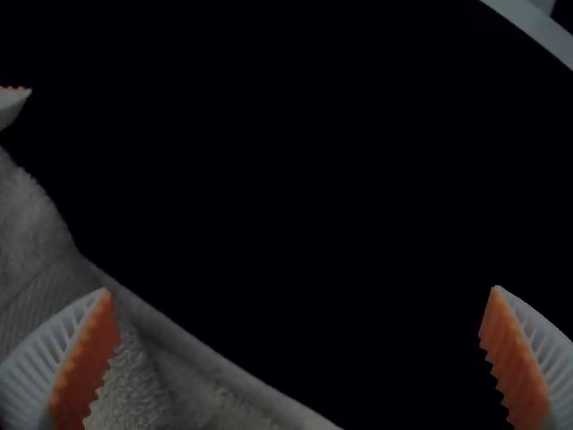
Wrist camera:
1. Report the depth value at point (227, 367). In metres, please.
0.206 metres
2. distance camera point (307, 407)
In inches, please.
8.1 inches
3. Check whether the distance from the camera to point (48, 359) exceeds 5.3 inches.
No
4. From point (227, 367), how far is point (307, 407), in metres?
0.039 metres
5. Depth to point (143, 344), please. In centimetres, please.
20.2 centimetres
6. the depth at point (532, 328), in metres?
0.097 metres
